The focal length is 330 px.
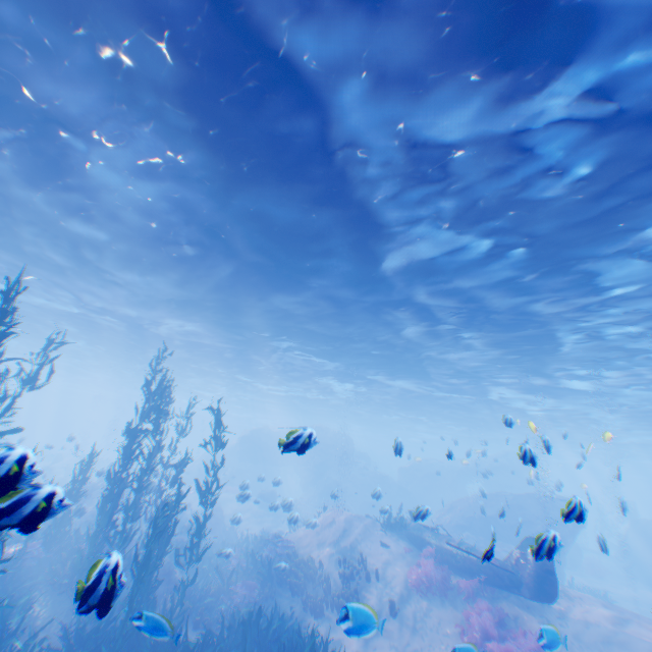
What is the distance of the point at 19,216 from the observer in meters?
12.5

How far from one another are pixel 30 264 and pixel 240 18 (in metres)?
16.9

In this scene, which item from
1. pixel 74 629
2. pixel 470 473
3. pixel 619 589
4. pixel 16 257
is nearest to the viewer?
pixel 74 629

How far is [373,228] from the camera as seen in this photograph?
10.4 metres

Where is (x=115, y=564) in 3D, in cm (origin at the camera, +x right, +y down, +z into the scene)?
(-227, 258, 352)

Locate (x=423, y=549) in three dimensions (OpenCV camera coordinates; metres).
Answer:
(4.45, 10.22, 14.91)

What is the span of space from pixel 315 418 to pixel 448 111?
173ft

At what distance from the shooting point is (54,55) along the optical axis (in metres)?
6.89

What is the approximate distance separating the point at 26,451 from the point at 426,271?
11.7m

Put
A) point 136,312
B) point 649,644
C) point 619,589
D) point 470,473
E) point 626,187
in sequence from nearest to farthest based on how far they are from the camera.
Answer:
1. point 626,187
2. point 649,644
3. point 136,312
4. point 619,589
5. point 470,473

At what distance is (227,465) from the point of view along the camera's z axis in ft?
120

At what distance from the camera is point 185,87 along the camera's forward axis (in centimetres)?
712

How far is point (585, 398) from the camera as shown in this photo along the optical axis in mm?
24062

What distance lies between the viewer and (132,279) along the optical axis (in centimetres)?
1619

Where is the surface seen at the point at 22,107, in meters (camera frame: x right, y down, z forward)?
(-7.56, -5.45, 8.13)

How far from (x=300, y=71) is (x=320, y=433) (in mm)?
35812

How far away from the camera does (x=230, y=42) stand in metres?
6.22

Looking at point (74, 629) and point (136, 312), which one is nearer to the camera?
point (74, 629)

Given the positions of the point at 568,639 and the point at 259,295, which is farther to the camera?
the point at 259,295

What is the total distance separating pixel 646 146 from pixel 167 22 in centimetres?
996

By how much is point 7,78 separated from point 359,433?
225 ft

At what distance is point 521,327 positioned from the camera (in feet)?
49.9

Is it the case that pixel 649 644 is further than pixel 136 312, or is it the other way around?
pixel 136 312
